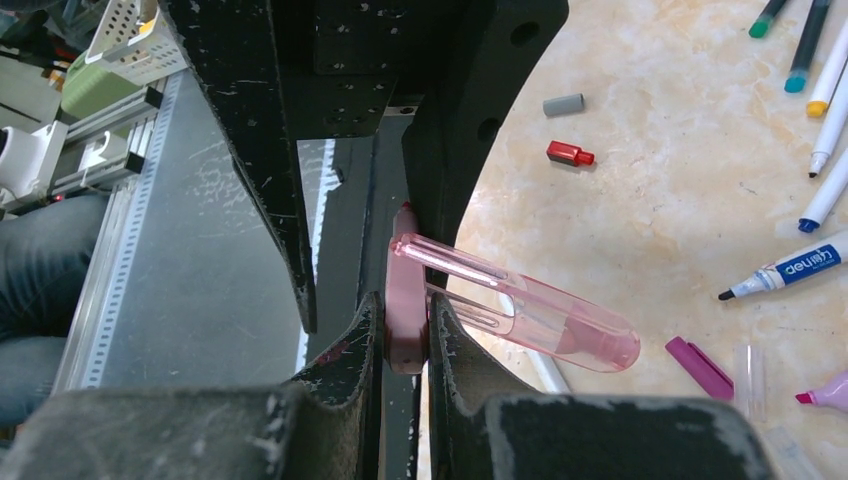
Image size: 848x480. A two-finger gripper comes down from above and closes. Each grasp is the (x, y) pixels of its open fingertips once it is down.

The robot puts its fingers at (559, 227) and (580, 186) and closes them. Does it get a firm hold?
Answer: No

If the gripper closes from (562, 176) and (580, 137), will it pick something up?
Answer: Yes

